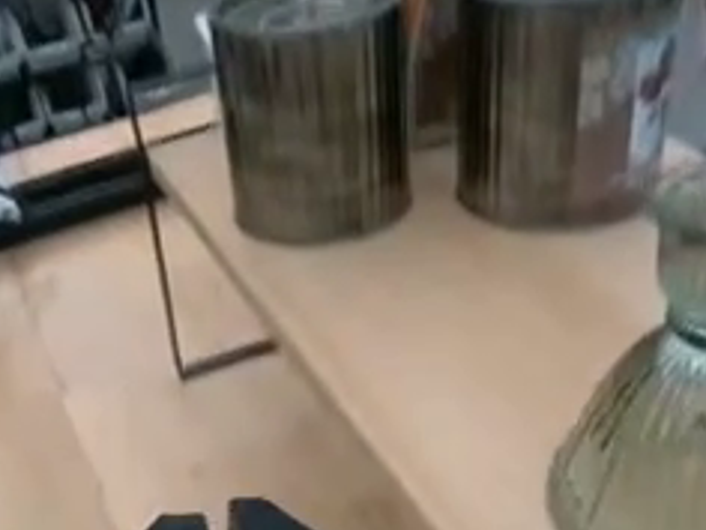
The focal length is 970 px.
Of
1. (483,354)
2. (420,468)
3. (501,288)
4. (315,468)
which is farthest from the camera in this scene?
(315,468)

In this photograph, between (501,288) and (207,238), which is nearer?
(501,288)

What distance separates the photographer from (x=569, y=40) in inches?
14.34

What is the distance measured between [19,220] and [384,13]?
0.465 metres

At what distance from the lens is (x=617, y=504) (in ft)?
0.832

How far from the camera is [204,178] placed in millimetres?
472

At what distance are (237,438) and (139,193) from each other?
0.314 meters

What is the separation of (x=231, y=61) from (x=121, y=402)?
260 millimetres

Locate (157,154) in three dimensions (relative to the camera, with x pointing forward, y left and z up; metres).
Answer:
(0.503, 0.102, 0.058)

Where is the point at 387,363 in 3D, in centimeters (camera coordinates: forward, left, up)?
(33.5, -1.0, -3.3)

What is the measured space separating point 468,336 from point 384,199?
0.086 m

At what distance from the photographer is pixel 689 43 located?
385 mm

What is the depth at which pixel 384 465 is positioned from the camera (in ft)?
0.962

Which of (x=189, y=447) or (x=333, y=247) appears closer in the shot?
(x=333, y=247)

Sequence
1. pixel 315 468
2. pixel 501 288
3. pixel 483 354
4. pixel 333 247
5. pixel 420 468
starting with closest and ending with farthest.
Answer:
pixel 420 468 < pixel 483 354 < pixel 501 288 < pixel 333 247 < pixel 315 468

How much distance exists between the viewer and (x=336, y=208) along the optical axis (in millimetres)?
399

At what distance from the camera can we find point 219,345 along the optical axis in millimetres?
607

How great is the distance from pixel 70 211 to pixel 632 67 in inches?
19.79

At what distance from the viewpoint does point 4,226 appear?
0.739 metres

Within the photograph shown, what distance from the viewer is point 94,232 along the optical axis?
2.471ft

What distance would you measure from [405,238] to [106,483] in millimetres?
220

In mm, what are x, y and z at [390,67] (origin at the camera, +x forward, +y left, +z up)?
(386, -11, 73)

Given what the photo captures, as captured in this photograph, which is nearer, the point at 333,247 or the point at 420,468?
the point at 420,468
